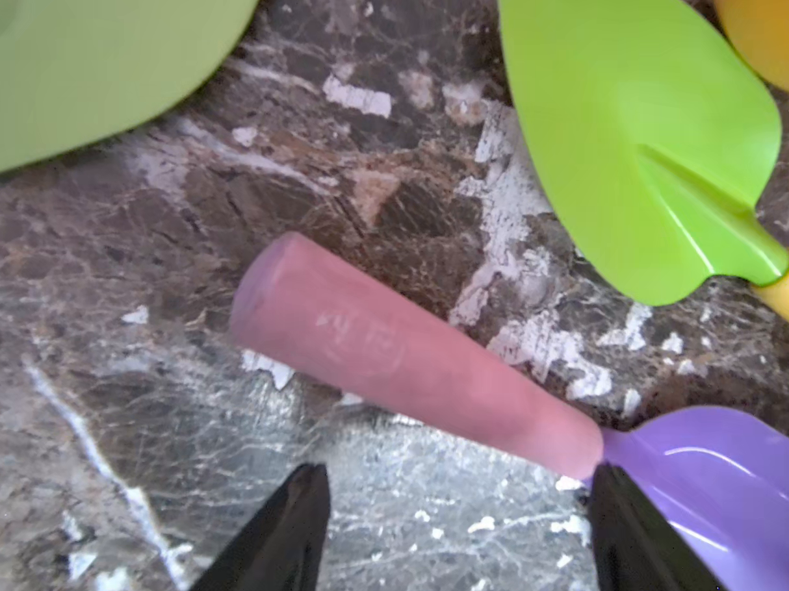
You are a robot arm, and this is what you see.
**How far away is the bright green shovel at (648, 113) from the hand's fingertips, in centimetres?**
10.4

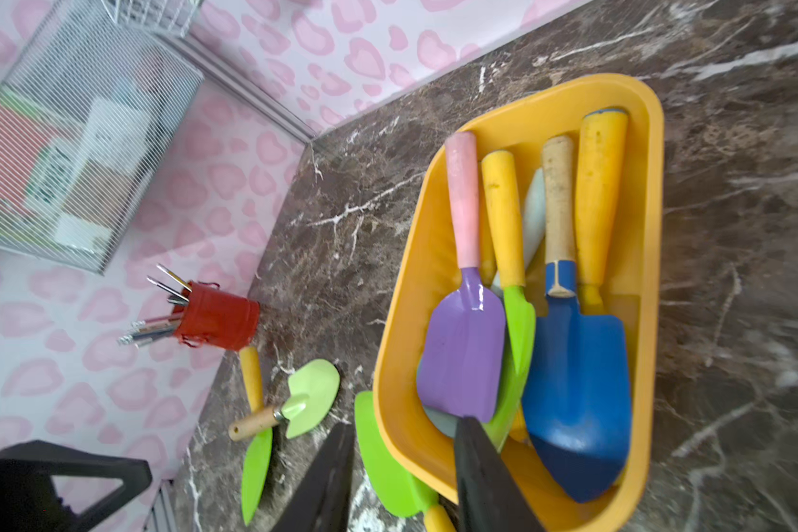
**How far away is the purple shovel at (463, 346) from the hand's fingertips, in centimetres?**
14.9

